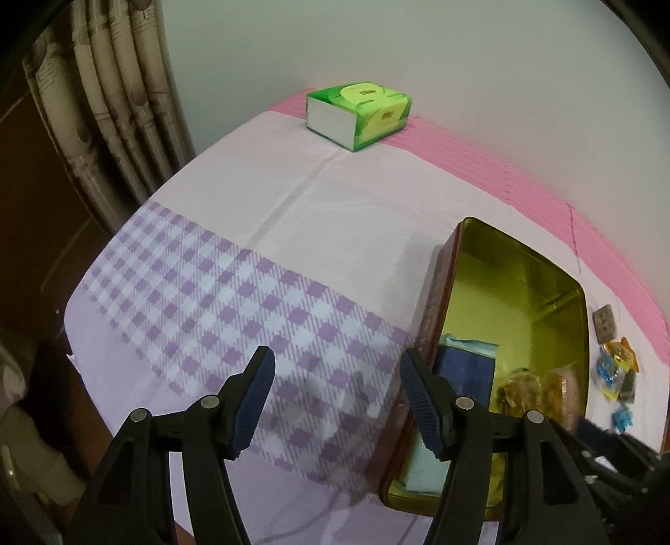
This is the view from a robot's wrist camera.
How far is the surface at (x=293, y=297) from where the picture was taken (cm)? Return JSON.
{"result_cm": 20.2}
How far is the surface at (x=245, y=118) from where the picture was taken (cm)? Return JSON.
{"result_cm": 55.2}
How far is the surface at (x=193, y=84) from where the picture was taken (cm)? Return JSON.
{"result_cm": 49.3}
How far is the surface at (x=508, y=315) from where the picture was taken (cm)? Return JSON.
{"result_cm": 21.2}
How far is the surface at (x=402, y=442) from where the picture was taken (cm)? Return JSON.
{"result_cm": 11.8}
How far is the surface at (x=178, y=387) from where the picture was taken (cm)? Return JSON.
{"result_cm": 16.0}
